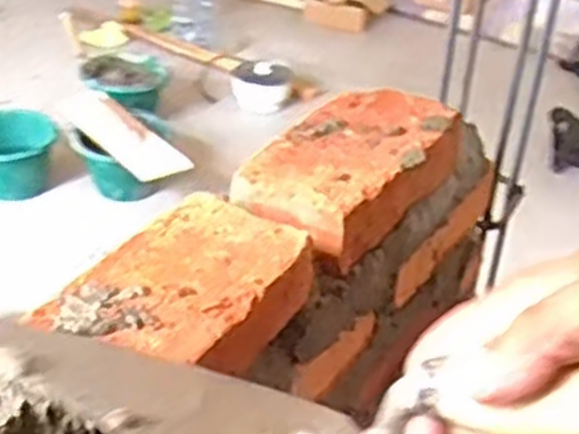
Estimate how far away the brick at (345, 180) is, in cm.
52.2
